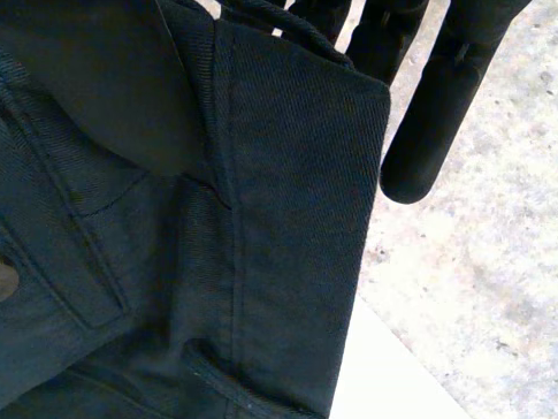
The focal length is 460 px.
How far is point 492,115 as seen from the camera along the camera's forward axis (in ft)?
2.020

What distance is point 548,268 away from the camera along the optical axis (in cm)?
60.2

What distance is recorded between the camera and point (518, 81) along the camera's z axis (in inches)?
23.49

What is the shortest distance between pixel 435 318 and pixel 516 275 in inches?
5.02

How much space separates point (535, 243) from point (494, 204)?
0.071 meters

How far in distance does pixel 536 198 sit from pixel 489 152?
84 mm

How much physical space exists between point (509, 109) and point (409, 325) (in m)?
0.340

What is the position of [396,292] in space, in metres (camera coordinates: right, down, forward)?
(0.178, 0.126, 0.702)

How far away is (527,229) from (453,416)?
284mm

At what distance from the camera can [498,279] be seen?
24.85 inches

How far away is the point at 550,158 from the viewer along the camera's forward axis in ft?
1.929

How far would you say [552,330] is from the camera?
23.86 inches

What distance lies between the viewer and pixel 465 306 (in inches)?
25.81

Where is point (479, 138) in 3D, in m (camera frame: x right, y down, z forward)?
(0.276, -0.098, 0.626)

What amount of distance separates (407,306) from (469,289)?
9.4 cm

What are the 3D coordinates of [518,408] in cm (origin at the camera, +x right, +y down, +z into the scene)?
(32.6, 27.0, 63.6)

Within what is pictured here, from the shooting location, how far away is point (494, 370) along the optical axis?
64.5cm

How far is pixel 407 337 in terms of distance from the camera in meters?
0.700
